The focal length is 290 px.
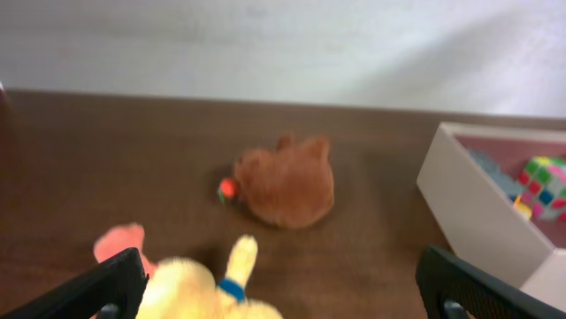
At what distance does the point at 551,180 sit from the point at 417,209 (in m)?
0.156

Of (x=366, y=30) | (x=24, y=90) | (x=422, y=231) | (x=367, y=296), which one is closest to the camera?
(x=367, y=296)

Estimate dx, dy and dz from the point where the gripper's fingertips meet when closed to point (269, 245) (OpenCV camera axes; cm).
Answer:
(-1.4, 5.5, 20.1)

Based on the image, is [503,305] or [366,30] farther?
[366,30]

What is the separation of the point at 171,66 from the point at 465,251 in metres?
0.565

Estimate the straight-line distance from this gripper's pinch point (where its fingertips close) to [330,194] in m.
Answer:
0.208

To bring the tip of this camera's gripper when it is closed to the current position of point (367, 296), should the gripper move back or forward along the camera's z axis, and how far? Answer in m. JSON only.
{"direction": "forward", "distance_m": 0.161}

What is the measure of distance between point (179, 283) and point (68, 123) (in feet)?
1.426

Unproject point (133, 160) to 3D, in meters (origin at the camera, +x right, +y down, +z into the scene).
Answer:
(-0.213, 0.001, 0.404)

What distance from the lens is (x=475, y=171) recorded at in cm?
27.9

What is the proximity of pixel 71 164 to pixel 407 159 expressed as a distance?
48.9 centimetres

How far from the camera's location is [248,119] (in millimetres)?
534

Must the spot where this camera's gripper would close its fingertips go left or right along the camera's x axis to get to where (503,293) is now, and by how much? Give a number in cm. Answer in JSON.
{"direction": "right", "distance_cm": 4.9}

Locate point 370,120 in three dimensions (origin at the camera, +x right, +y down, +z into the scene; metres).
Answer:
(0.171, -0.077, 0.565)

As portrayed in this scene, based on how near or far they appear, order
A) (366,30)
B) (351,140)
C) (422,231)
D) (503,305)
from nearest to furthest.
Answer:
(503,305) → (422,231) → (351,140) → (366,30)

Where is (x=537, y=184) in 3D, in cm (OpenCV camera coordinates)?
(31.5, 3.0, 35.3)

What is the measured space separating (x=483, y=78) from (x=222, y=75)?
538mm

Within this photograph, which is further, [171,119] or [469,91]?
[469,91]

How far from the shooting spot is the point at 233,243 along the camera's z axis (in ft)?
0.973

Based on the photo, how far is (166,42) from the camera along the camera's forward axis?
0.541 m

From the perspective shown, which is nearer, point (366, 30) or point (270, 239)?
point (270, 239)

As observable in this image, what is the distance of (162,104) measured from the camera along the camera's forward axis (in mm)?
565

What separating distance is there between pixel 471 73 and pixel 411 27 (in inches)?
6.75

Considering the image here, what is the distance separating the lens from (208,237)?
0.300 metres

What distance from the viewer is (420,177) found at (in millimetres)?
391

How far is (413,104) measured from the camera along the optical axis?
0.620 meters

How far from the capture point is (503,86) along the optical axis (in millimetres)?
600
